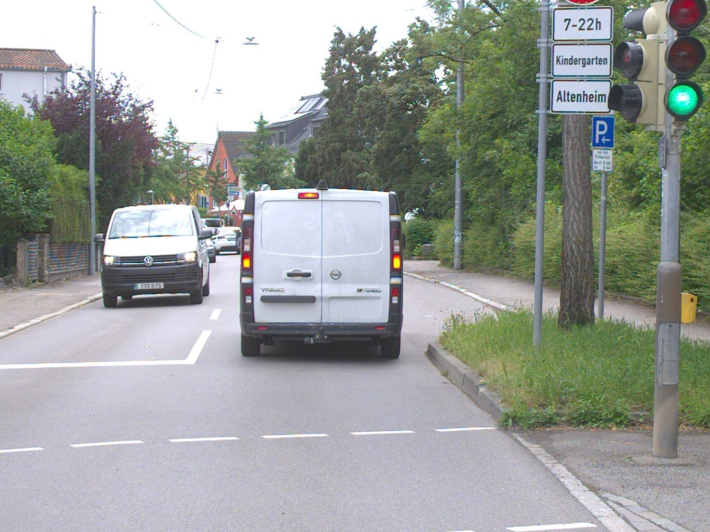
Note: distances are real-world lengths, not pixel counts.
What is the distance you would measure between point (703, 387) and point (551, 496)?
3.77 metres

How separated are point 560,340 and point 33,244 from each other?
23.9 m

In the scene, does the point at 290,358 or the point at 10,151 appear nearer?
the point at 290,358

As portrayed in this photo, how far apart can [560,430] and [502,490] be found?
2834 mm

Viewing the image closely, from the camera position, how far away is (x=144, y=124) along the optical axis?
56.5 meters

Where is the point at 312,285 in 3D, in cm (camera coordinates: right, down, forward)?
(-46, 22, 1827)

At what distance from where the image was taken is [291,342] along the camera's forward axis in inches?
723

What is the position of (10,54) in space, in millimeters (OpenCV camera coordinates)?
(-16458, -10071, 80076)

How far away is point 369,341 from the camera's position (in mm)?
18266

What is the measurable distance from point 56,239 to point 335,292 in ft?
81.0

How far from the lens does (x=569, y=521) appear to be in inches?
355

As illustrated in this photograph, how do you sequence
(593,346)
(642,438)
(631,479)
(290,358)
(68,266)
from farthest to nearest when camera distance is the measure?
(68,266)
(290,358)
(593,346)
(642,438)
(631,479)

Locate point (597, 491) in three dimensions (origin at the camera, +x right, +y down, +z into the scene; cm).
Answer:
(148, 137, 1015)

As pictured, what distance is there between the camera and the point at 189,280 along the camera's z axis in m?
31.8

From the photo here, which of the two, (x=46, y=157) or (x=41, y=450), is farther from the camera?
(x=46, y=157)

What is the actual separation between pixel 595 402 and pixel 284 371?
5.49 meters

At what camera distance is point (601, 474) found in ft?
35.6

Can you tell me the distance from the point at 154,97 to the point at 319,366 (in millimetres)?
39004

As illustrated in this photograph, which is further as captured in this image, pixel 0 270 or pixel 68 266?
pixel 68 266

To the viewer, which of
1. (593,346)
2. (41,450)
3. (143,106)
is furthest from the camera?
(143,106)

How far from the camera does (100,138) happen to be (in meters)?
55.5

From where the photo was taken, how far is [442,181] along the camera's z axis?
73200 mm

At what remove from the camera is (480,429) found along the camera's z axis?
13.2 m
